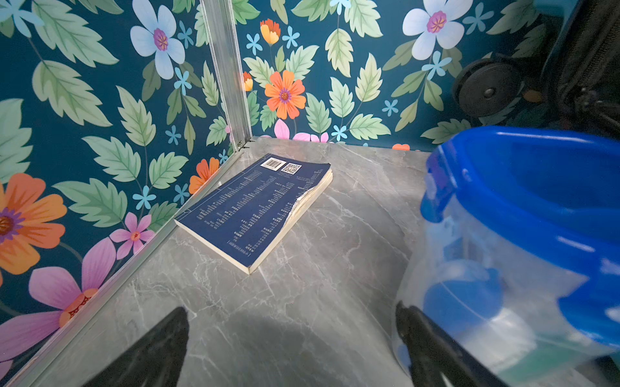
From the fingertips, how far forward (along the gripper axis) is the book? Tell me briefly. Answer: About 0.174 m.
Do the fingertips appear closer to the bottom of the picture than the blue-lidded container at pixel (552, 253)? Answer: Yes.
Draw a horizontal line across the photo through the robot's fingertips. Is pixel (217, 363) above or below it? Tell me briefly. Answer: Pixel (217, 363) appears below the robot's fingertips in the photo.
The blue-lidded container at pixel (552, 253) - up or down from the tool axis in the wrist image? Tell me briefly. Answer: Up, in the camera frame.
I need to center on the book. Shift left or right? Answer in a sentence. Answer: I'd say left.
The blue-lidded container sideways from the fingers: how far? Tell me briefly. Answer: Close to 0.072 m right.
